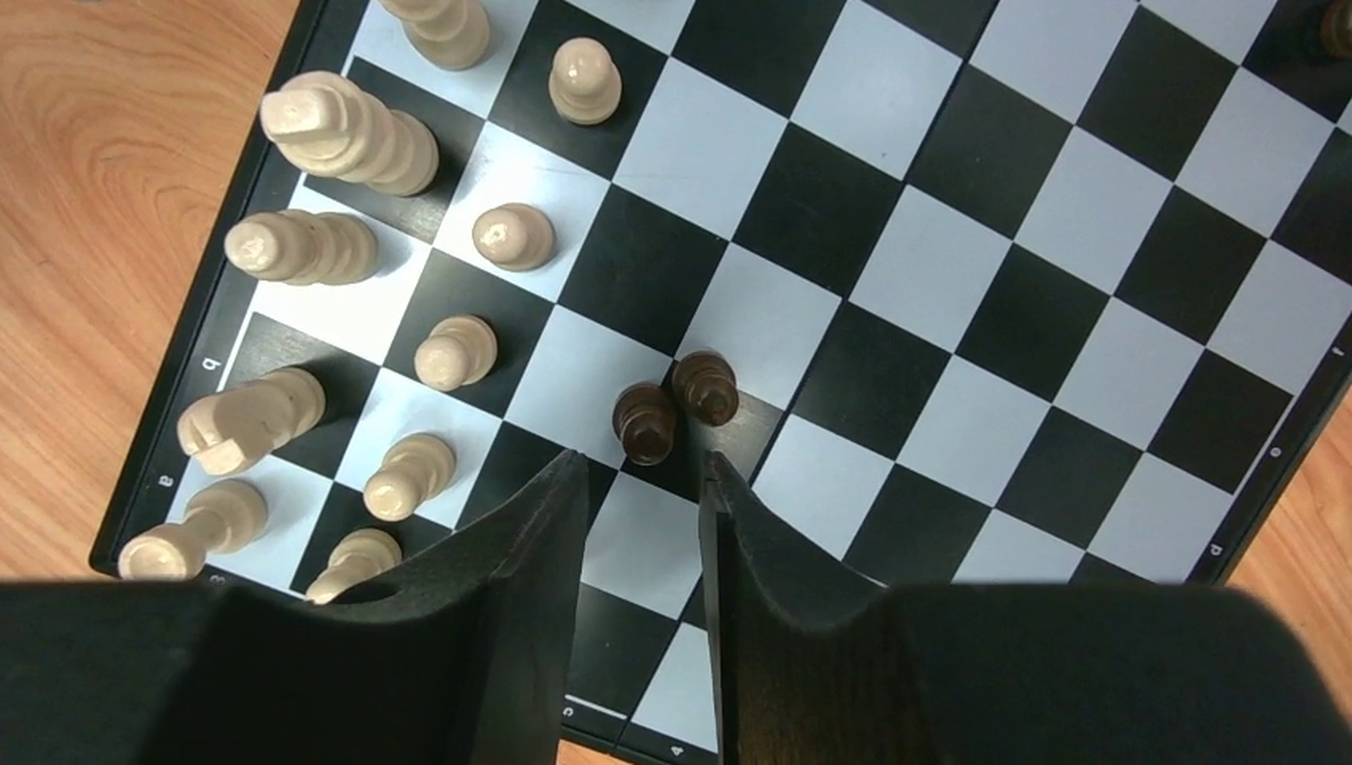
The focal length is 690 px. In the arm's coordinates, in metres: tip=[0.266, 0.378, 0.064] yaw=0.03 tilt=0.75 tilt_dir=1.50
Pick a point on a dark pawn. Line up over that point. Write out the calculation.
Dark pawn: at (644, 413)
Spot straight below the gripper: (642, 468)
Offset right in the picture ≈ 0.000 m
Offset up in the picture ≈ 0.011 m
Picture right, in the arm's axes = (cos(yaw), sin(yaw)) = (cos(0.03), sin(0.03)) = (1.000, 0.030)
Picture up, in the arm's axes = (-sin(yaw), cos(yaw)) = (-0.030, 1.000)
Move = offset right · picture right + offset up · picture up = 0.000 · (1.000, 0.030) + 0.011 · (-0.030, 1.000) = (0.000, 0.011) m
Goal = tip + move = (0.266, 0.378) + (0.000, 0.011) = (0.266, 0.389) m
Length of the move = √(0.000² + 0.011²) = 0.011 m
Lined up already (within 0.02 m)? 0.011 < 0.02, so yes
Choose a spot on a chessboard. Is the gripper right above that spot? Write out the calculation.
Chessboard: at (978, 207)
Spot straight below the gripper: (642, 468)
Offset right in the picture ≈ 0.084 m
Offset up in the picture ≈ 0.060 m
Picture right, in the arm's axes = (cos(yaw), sin(yaw)) = (cos(0.03), sin(0.03)) = (1.000, 0.030)
Picture up, in the arm's axes = (-sin(yaw), cos(yaw)) = (-0.030, 1.000)
Move = offset right · picture right + offset up · picture up = 0.084 · (1.000, 0.030) + 0.060 · (-0.030, 1.000) = (0.082, 0.063) m
Goal = tip + move = (0.266, 0.378) + (0.082, 0.063) = (0.348, 0.441) m
Length of the move = √(0.082² + 0.063²) = 0.103 m
Lined up (within 0.02 m)? 0.103 ≥ 0.02, so no
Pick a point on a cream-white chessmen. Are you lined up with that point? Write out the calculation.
Cream-white chessmen: at (345, 139)
Spot straight below the gripper: (642, 468)
Offset right in the picture ≈ -0.050 m
Offset up in the picture ≈ 0.063 m
Picture right, in the arm's axes = (cos(yaw), sin(yaw)) = (cos(0.03), sin(0.03)) = (1.000, 0.030)
Picture up, in the arm's axes = (-sin(yaw), cos(yaw)) = (-0.030, 1.000)
Move = offset right · picture right + offset up · picture up = -0.050 · (1.000, 0.030) + 0.063 · (-0.030, 1.000) = (-0.052, 0.061) m
Goal = tip + move = (0.266, 0.378) + (-0.052, 0.061) = (0.214, 0.439) m
Length of the move = √((-0.052)² + 0.061²) = 0.080 m
Lined up (within 0.02 m)? 0.080 ≥ 0.02, so no
